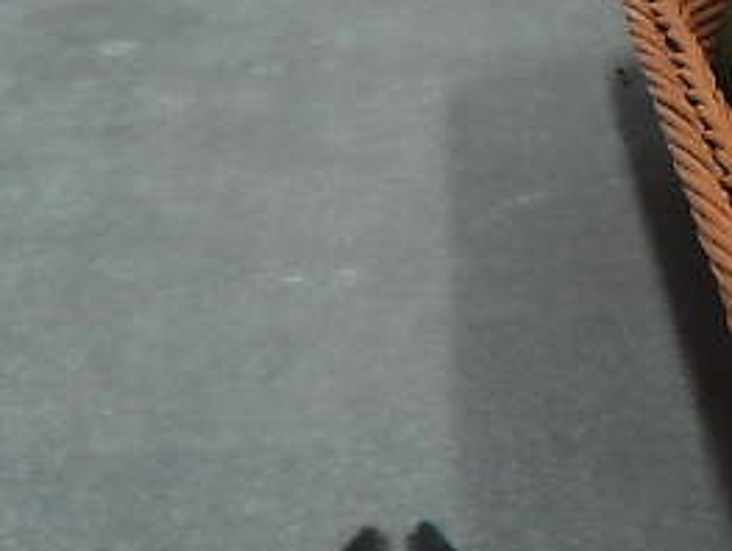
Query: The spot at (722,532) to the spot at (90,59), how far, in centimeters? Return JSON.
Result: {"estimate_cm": 35.3}
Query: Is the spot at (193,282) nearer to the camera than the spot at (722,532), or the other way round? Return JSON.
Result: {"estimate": "spot at (722,532)"}
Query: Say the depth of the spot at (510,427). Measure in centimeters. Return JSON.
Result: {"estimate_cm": 31.2}
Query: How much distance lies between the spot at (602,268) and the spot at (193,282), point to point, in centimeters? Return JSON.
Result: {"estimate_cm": 12.2}
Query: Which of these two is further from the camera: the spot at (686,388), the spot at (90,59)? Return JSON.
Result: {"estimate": "spot at (90,59)"}
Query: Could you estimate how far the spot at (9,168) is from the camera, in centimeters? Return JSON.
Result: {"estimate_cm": 45.4}
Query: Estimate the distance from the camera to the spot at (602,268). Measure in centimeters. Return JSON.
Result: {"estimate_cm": 36.4}
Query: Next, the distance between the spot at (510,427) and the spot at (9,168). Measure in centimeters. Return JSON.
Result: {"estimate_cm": 22.9}
